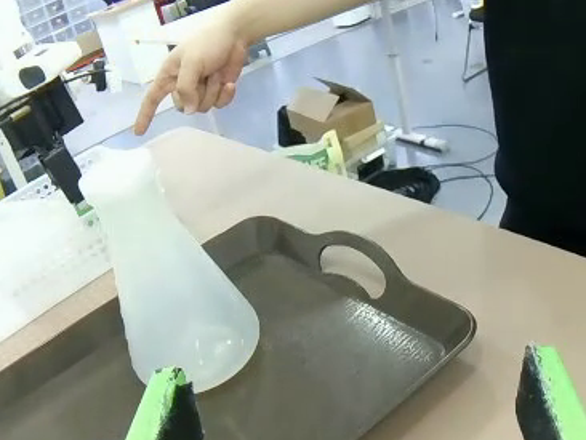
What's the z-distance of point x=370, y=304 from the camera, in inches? Close to 17.6 inches.
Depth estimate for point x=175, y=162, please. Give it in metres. Maybe 0.852 metres.
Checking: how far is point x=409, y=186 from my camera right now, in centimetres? Somewhere near 228.9 centimetres.
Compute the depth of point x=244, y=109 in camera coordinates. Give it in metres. Maybe 3.850 metres.
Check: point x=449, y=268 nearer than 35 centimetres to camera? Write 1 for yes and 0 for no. 0
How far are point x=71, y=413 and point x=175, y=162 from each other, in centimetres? That's roughly 48.3 centimetres.
